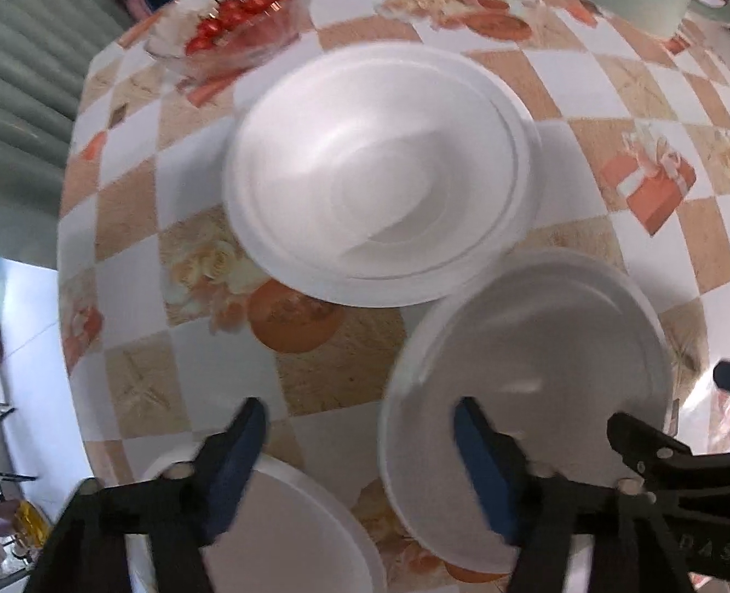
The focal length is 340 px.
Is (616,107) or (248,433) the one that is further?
(616,107)

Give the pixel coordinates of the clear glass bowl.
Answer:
(230, 15)

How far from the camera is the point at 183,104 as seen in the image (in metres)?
0.173

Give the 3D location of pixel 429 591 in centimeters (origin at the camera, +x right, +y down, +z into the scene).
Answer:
(3.2, 14.3, 11.5)

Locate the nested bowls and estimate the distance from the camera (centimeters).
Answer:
[379, 174], 14.4 centimeters

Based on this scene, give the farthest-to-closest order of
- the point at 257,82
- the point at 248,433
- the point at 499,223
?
the point at 257,82, the point at 499,223, the point at 248,433

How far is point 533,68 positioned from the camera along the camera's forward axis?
0.477ft

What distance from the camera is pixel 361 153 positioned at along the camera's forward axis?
0.147 m

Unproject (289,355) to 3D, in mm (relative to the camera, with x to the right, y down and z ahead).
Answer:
(-33, 25, 141)

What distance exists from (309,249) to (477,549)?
14.9cm

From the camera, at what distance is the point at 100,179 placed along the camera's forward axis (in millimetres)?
176

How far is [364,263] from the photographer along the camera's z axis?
0.138m

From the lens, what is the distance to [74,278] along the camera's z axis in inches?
6.53

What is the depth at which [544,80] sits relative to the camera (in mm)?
143

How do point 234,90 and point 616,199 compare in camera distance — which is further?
point 234,90

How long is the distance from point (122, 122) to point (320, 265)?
212 millimetres

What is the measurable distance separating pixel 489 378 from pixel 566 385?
38 mm

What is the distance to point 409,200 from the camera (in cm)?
13.9

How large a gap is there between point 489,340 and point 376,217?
70 mm
